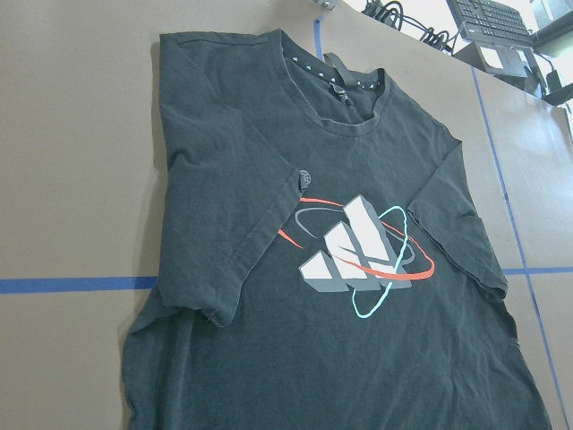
### Which object lies further away from the lens, the point at (354, 203) or the point at (440, 106)?
The point at (440, 106).

### Compare the point at (134, 342) with the point at (280, 202): which one is closer to the camera?
The point at (134, 342).

### How much farther from the viewer is the point at (458, 147) than the point at (28, 119), in millimeters?
348 mm.

### What's the depth of the point at (277, 79) in this frame, in millimeters?
480 mm.

### Report the point-to-point distance between the point at (28, 119) and the point at (280, 202). (in millimeters)
230 mm.

### Work out how far the point at (277, 79) is from the point at (458, 147). (in millimeters)
344 mm.

